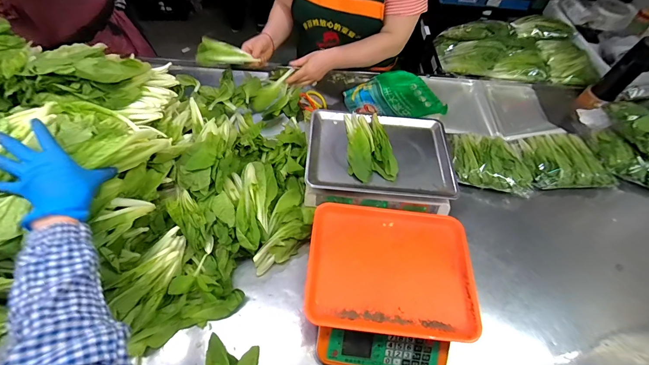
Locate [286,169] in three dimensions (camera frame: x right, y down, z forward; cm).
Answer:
(-9.3, -3.2, 74.5)

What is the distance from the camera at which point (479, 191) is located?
0.815 metres

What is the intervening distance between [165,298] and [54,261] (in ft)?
0.931

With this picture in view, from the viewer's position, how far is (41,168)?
40.6 cm

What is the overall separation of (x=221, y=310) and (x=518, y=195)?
29.26 inches

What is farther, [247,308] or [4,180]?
[247,308]

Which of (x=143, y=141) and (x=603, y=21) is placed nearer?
(x=143, y=141)

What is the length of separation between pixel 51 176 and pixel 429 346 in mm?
638

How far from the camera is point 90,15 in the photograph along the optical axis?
0.895 meters

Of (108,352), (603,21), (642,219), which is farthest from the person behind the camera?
(603,21)

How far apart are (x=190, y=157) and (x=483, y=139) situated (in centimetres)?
74.3

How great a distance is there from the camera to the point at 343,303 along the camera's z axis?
20.59 inches

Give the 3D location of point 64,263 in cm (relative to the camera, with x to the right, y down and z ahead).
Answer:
(-28.6, 9.0, 32.7)

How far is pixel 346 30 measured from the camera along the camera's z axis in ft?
2.906

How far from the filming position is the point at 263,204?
0.672 metres

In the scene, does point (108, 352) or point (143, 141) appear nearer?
point (108, 352)

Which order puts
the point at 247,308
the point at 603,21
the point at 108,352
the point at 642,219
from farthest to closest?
1. the point at 603,21
2. the point at 642,219
3. the point at 247,308
4. the point at 108,352

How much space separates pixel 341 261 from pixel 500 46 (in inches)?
35.53

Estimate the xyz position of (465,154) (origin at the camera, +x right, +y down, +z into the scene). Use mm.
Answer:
(373, -74, 815)

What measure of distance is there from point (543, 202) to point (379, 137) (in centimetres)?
51.3

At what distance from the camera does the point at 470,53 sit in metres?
1.019

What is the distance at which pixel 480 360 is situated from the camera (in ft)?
1.937

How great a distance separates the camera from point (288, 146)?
81.5 cm
